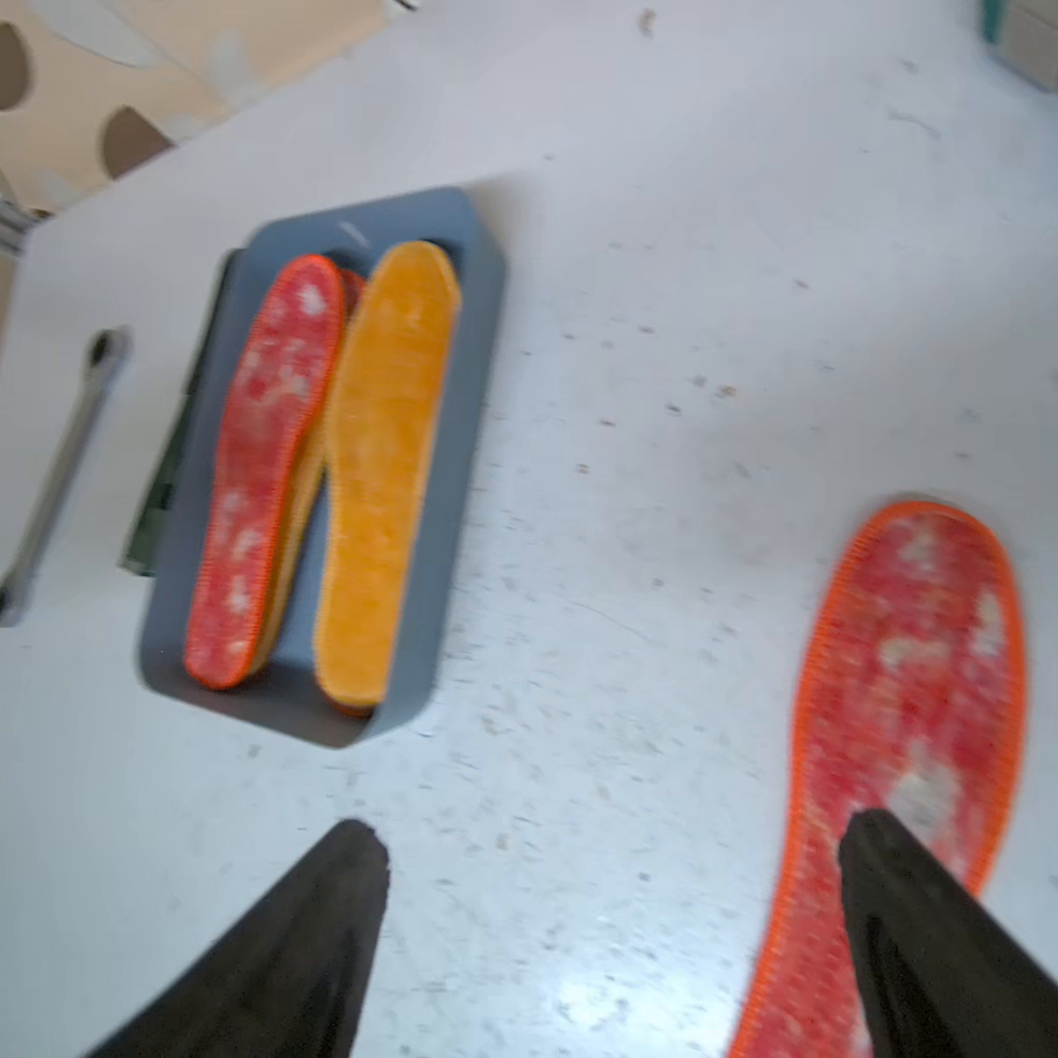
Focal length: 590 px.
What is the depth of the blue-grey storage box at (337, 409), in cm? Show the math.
Real span ≈ 29.0 cm
Opposite edges: (272, 728), (381, 200)
Apparent span = sqrt((381 - 272)^2 + (728 - 200)^2) = 539 px
Distance from the camera = focal length * real span / apparent span = 590 * 29.0 / 539 = 31.7 cm
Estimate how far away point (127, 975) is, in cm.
34.9
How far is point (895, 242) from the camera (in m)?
0.262
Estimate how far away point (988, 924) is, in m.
0.072
